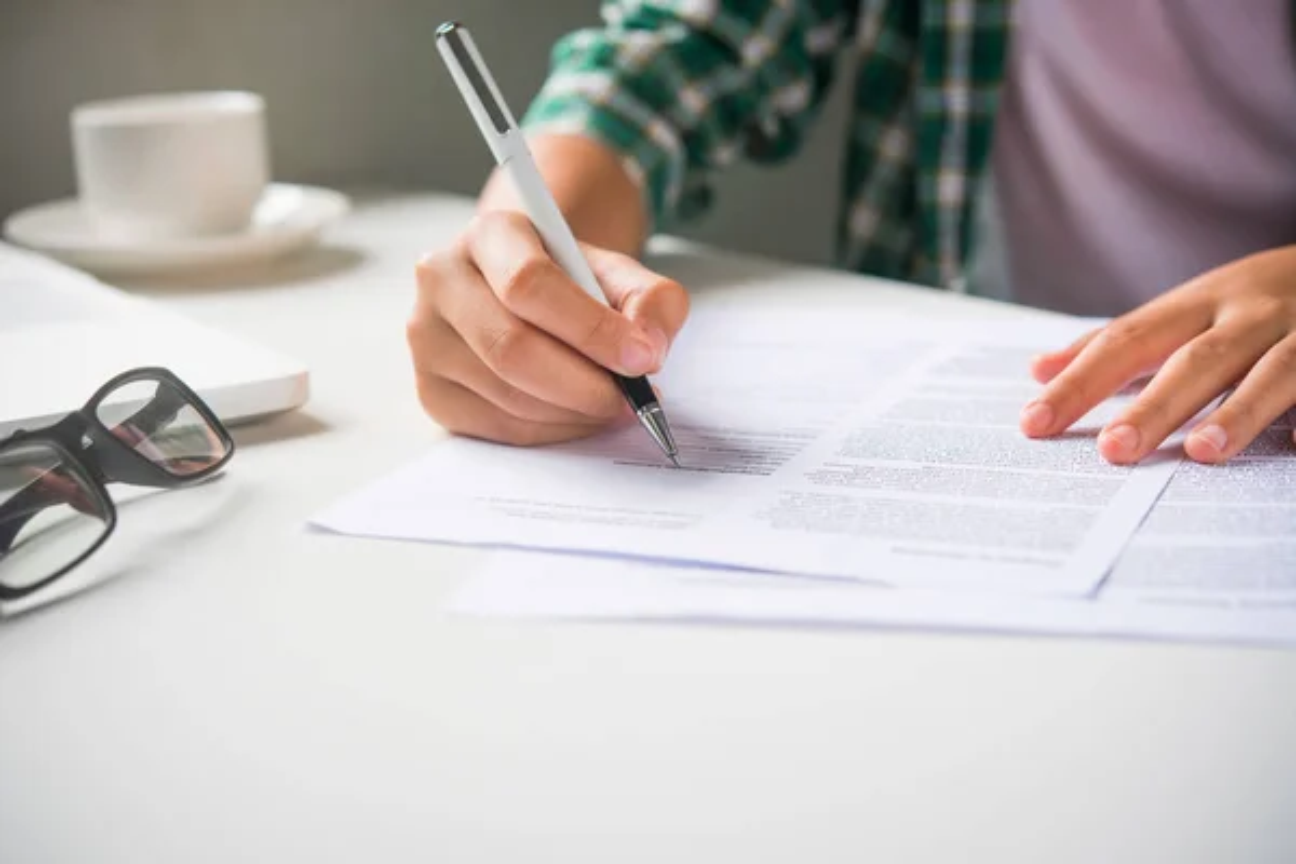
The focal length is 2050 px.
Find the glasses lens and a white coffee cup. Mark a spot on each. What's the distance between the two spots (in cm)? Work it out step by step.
Glasses lens: at (163, 426), depth ≈ 59.6 cm
White coffee cup: at (171, 163), depth ≈ 86.4 cm
Difference across the image ≈ 12.7 cm
Depth difference = 86.4 - 59.6 = 26.8 cm
Straight-line distance = √(difference across the image² + depth difference²) = √(12.7² + 26.8²) = 29.7 cm
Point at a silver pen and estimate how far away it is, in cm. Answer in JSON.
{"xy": [536, 199], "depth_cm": 63.8}
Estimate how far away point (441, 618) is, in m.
0.521
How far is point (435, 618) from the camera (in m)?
0.521
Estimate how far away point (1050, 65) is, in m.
0.951
